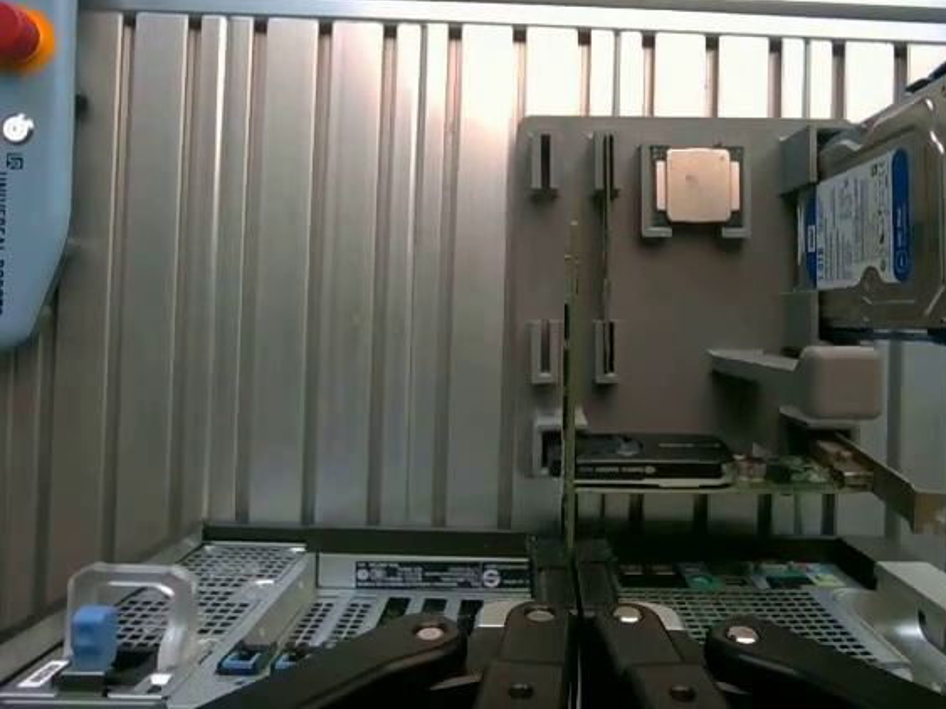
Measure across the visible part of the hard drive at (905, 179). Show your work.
Real span ≈ 10.1 cm
Edges: (905, 98), (905, 330)
Span in the image = 330 - 98 = 232 px
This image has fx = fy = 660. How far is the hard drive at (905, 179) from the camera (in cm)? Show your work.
Depth = focal length * real span / span in the image = 660 * 10.1 / 232 = 28.7 cm
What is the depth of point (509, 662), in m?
0.09
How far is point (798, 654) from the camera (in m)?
0.10
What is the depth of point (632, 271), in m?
0.40
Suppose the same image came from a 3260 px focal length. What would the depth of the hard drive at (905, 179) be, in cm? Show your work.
Depth = focal length * real span / span in the image = 3260 * 10.1 / 232 = 141.9 cm
